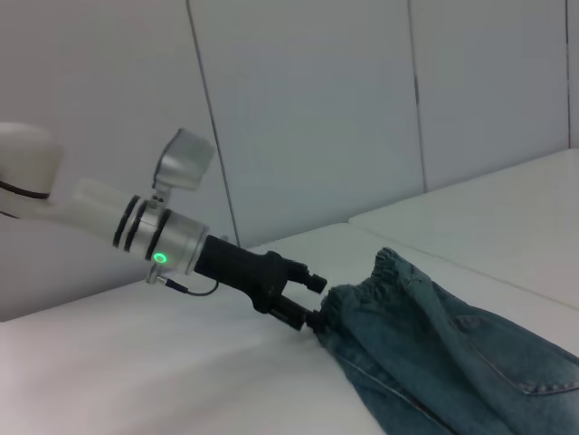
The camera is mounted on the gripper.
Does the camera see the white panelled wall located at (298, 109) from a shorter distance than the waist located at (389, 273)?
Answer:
No.
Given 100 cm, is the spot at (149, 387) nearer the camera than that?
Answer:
Yes.
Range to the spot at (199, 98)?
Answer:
84.0 cm.
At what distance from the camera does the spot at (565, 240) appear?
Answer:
74.2 cm.
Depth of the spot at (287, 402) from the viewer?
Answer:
49.5 cm.
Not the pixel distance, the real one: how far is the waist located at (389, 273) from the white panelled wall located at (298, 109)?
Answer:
40.9 cm.
